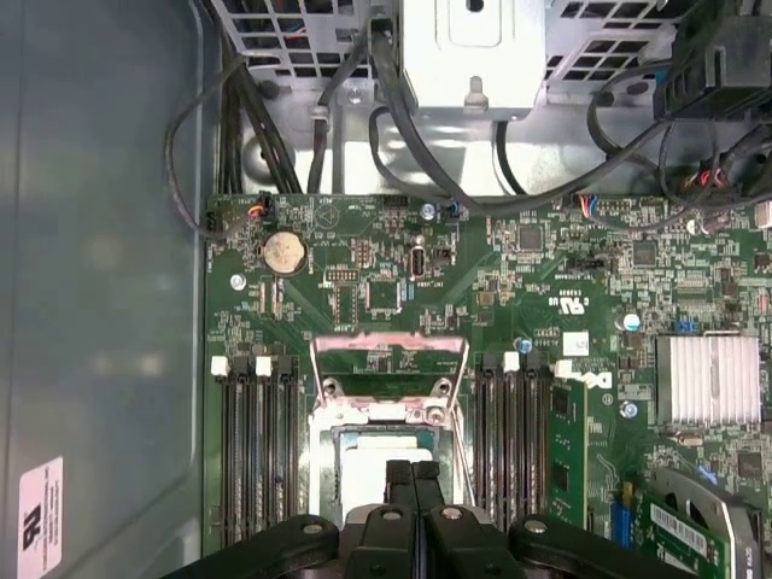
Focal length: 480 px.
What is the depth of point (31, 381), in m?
0.120
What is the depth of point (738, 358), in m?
0.231
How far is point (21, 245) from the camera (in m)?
0.115
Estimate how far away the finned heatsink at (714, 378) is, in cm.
23.5
